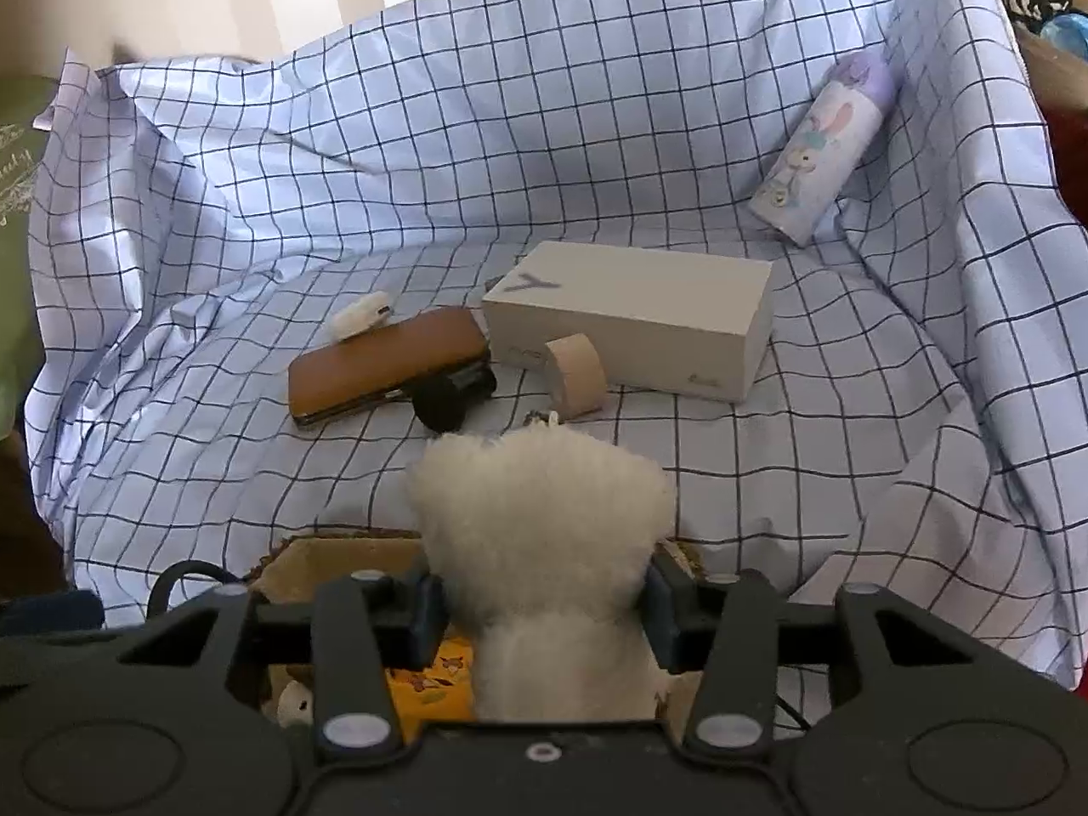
width of the beige tape roll at pixel x=575, y=373 in millimeters? No need to be exact. Reply in plain English.
I'd put it at 33 mm.
How big is the beige tape roll at pixel x=575, y=373 along its longest side in millimeters? No need to be exact. Reply in plain English.
Somewhere around 47 mm.
Which of the two, the beige tape roll at pixel x=575, y=373 or the fluffy white plush at pixel x=542, y=526, is further from the camera? Reply in plain English.
The beige tape roll is more distant.
